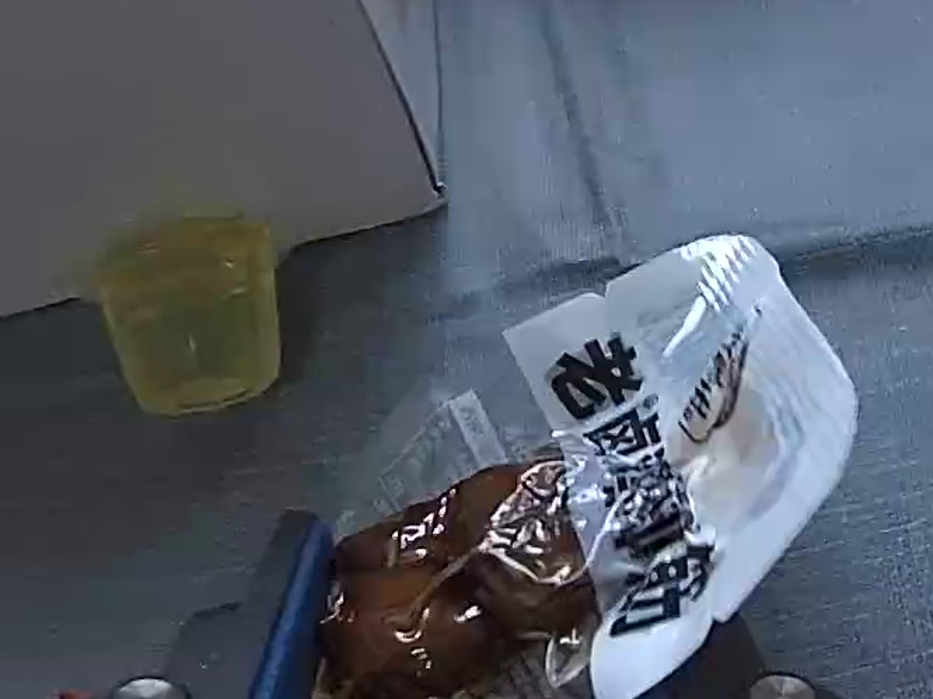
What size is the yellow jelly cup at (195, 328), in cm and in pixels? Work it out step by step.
Actual size ≈ 3.9 cm
Endpoints: (174, 219), (212, 410)
Apparent size = √((212 - 174)² + (410 - 219)²) = 195 px
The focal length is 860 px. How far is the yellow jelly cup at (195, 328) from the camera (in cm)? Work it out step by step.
Distance from the camera = focal length × actual size / apparent size = 860 × 3.9 / 195 = 17.2 cm
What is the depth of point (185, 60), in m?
0.151
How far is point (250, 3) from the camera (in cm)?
14.2
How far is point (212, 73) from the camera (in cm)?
15.4
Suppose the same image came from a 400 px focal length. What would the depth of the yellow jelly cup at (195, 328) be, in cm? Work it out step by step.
Distance from the camera = focal length × actual size / apparent size = 400 × 3.9 / 195 = 8.0 cm
